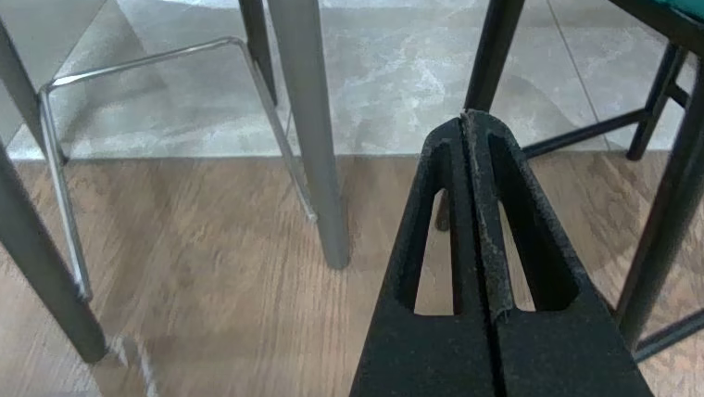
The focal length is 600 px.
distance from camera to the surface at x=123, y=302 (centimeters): 91.6
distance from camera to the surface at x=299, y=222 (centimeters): 100.0
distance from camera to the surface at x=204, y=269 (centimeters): 94.7
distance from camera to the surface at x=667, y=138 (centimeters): 110.0
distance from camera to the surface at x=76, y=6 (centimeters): 138.7
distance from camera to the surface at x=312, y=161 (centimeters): 76.2
